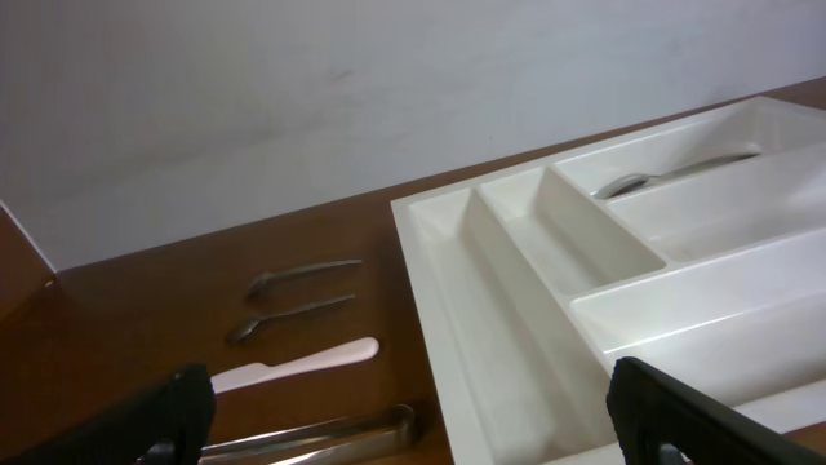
The gripper's remaining advance to be level with the pale plastic utensil located at (356, 350) is 195 mm.
The along-axis distance from the fingertips to the metal utensil located at (236, 336) works out to 242 mm.
The distance separating the tray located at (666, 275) from the fingertips is 239 mm.
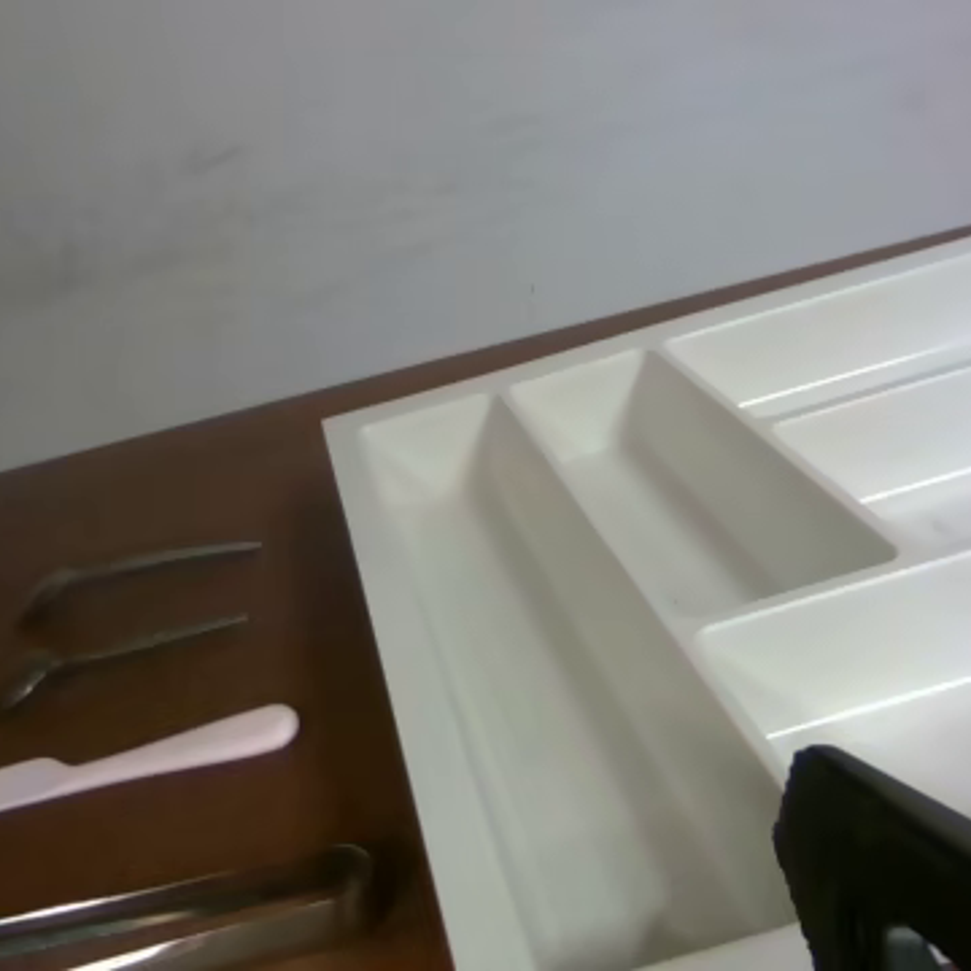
The gripper's remaining advance to be level with the pale plastic utensil located at (252, 732) is 195 mm.
The along-axis distance from the fingertips to the tray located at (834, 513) works out to 202 mm.
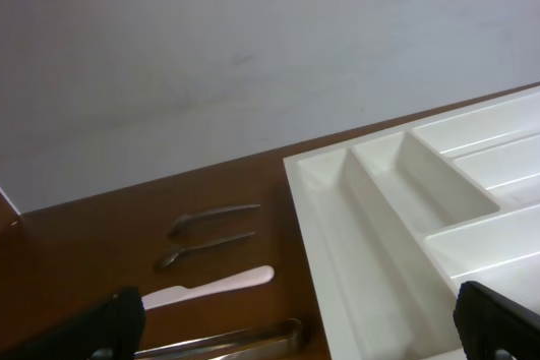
The gripper's remaining advance to be level with the tray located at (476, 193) is 202 mm.
The along-axis distance from the fingertips to the metal utensil located at (177, 250) works out to 264 mm.
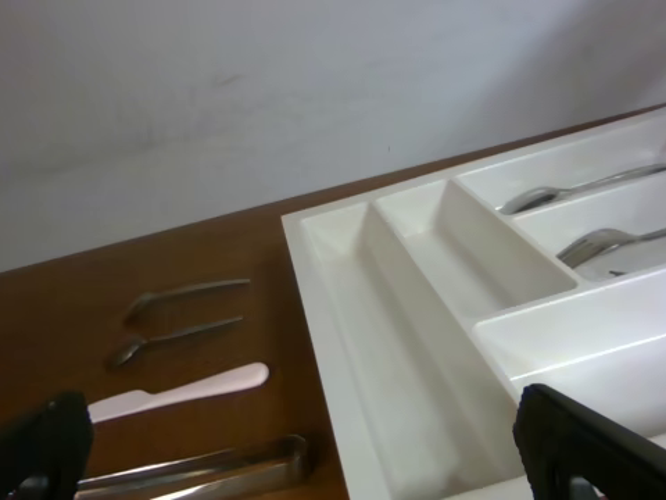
The gripper's remaining advance to be level with the pale plastic utensil located at (244, 377) is 195 mm.
The along-axis distance from the fingertips to the metal utensil located at (602, 240) works out to 267 mm.
